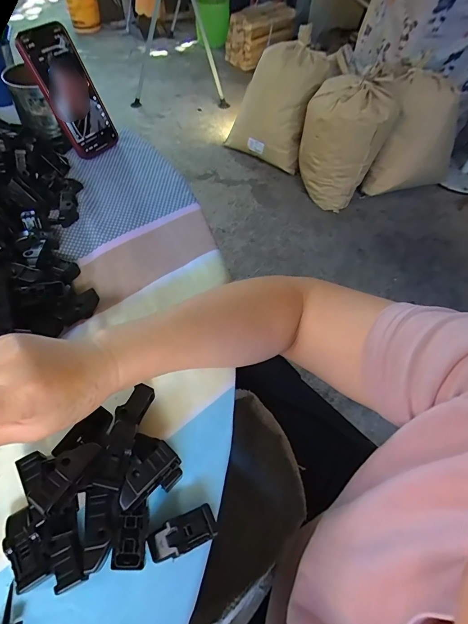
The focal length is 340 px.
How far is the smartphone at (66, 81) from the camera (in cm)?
48.2
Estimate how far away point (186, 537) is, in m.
0.23
